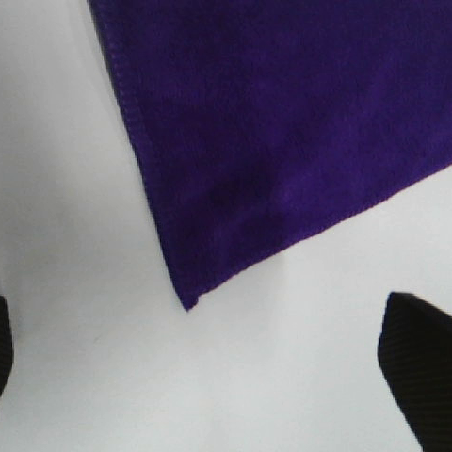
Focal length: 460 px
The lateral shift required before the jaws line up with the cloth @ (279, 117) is 3.0 centimetres right.
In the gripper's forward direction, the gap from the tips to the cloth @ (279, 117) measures 6.5 centimetres.
